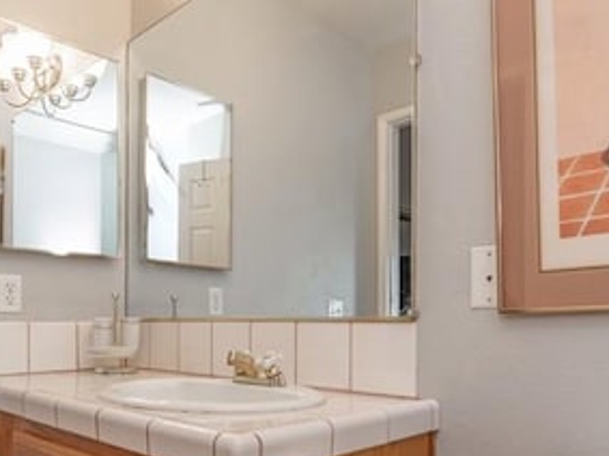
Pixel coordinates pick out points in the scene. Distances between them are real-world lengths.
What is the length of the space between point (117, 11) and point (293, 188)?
100 centimetres

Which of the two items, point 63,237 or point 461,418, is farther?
point 63,237

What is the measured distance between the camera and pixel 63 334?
5.25ft

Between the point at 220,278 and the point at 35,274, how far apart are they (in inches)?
22.0

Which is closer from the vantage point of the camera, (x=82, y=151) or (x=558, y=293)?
(x=558, y=293)

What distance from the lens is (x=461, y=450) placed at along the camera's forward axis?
99 cm

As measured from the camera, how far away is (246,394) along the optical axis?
1.19 metres

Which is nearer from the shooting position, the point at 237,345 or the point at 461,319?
the point at 461,319

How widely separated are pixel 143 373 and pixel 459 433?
931 mm

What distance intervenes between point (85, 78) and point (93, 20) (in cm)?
21

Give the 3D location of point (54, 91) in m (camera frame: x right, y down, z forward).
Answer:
(-0.75, -0.39, 1.67)

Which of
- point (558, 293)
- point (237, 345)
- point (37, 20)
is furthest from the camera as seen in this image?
point (37, 20)

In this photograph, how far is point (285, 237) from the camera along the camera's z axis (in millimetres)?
1389

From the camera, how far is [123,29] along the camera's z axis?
6.38ft

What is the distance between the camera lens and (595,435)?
34.2 inches

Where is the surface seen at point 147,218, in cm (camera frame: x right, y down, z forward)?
(-51, -2, 177)

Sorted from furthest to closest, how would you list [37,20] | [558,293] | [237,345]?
[37,20] → [237,345] → [558,293]

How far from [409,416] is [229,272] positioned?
2.32ft

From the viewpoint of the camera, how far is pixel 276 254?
1.40 meters

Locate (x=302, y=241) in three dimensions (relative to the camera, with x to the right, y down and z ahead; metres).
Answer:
(-0.01, 0.04, 1.34)

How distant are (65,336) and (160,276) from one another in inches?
13.4

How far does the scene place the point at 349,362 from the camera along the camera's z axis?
1.17 meters

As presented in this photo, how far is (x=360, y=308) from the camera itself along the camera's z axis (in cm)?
118
